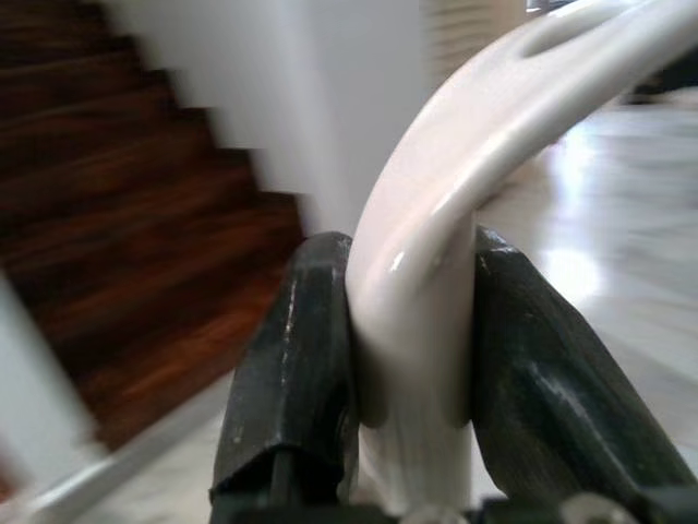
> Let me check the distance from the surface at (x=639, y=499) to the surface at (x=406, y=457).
About 4.4 centimeters apart.
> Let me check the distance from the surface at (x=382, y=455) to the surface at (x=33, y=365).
About 102.9 centimeters apart.
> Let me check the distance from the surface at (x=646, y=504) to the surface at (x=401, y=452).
About 4.6 centimeters apart.
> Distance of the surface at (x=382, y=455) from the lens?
Estimated at 7.7 centimeters.
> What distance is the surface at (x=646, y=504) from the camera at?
8.0 centimeters or so.
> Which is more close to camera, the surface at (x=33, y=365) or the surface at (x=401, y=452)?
The surface at (x=401, y=452).
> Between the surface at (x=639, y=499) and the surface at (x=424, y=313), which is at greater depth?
The surface at (x=639, y=499).
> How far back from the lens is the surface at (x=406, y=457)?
Somewhere near 7.8 centimeters.
